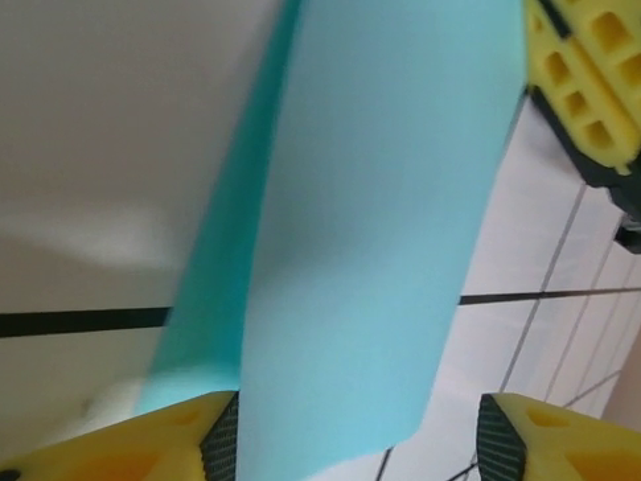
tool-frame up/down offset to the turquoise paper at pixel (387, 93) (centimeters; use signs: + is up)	4.6
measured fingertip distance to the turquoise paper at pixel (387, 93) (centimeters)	7.1
